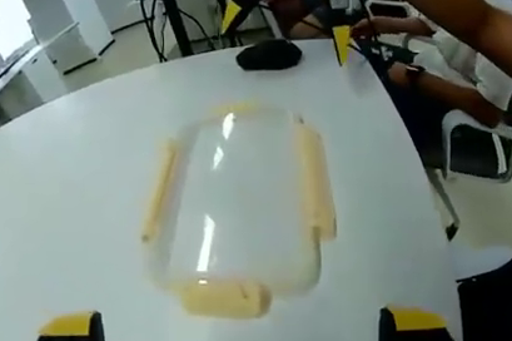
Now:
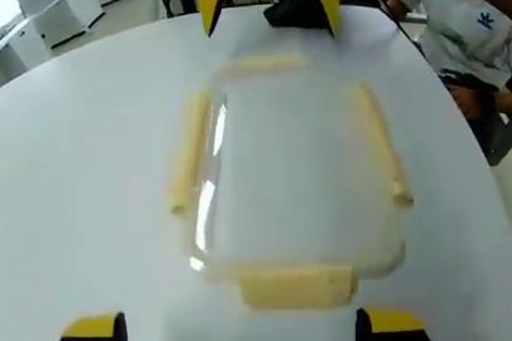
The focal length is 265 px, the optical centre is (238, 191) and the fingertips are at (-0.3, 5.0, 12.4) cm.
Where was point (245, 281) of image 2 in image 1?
[184, 293]
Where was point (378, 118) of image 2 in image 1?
[313, 157]
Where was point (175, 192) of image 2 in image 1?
[144, 223]
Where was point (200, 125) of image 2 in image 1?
[168, 168]
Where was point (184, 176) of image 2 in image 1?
[152, 210]
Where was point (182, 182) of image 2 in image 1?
[149, 215]
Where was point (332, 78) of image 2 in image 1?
[286, 118]
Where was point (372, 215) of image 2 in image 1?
[292, 243]
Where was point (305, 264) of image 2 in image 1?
[229, 282]
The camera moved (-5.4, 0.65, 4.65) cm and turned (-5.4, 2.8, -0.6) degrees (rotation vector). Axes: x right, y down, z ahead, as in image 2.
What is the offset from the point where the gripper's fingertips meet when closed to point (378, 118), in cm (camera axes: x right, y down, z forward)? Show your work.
In image 1: (313, 157)
Lens distortion: too large to triangulate
Estimated depth ≈ 18.6 cm
Right of the camera ≈ 11.3 cm
Down from the camera ≈ -5.9 cm
Offset = (right, down, depth) - fingertips = (11.3, -5.9, 18.6) - (-0.3, 5.0, 12.4) = (11.6, -10.9, 6.2) cm
Would closing now pinch that exact spot? no
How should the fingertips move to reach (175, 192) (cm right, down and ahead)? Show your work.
In image 1: (144, 223)
Lens distortion: too large to triangulate
Estimated depth ≈ 17.7 cm
Right of the camera = (x - centre x) × depth / focal length = (175 - 238) × 17.7 / 265 = -4.2 cm
Down from the camera = (y - centre y) × depth / focal length = (192 - 191) × 17.7 / 265 = 0.1 cm
Offset = (right, down, depth) - fingertips = (-4.2, 0.1, 17.7) - (-0.3, 5.0, 12.4) = (-3.9, -4.9, 5.3) cm
Would closing now pinch that exact spot? no
